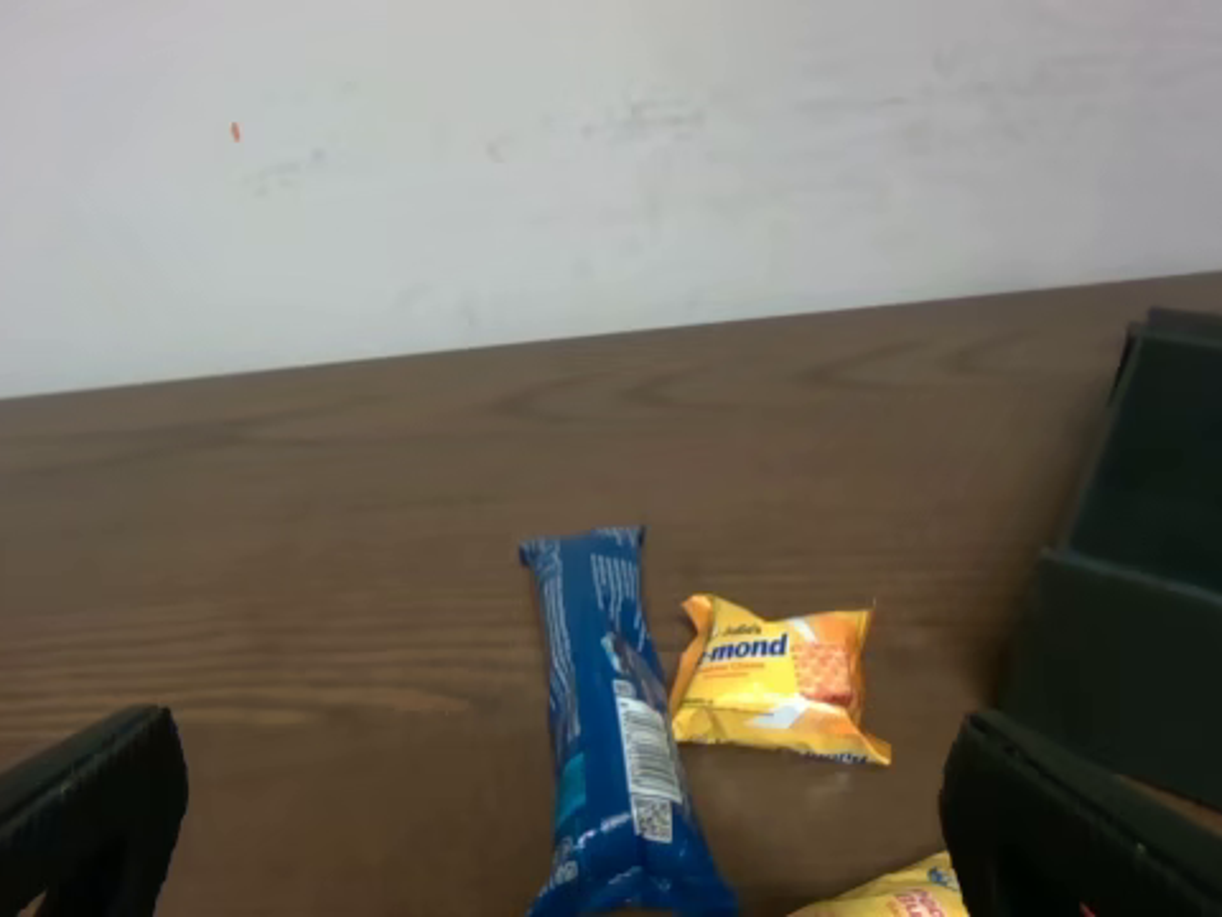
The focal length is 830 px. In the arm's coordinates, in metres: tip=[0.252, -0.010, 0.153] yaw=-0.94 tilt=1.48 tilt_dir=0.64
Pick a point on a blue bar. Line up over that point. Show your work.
Blue bar: at (602, 714)
Where the gripper would land: below the picture
Gap right in the picture ≈ 0.003 m
Gap up in the picture ≈ 0.116 m
Picture right, in the arm's axes = (cos(yaw), sin(yaw)) = (cos(-0.94), sin(-0.94)) = (0.590, -0.808)
Picture up, in the arm's axes = (-sin(yaw), cos(yaw)) = (0.808, 0.590)
Move = gap right · picture right + gap up · picture up = 0.003 · (0.590, -0.808) + 0.116 · (0.808, 0.590) = (0.095, 0.066) m
Goal = tip + move = (0.252, -0.010) + (0.095, 0.066) = (0.347, 0.056) m
Distance to move = √(0.095² + 0.066²) = 0.116 m
Lined up before moving (within 0.02 m)? 0.116 ≥ 0.02, so no
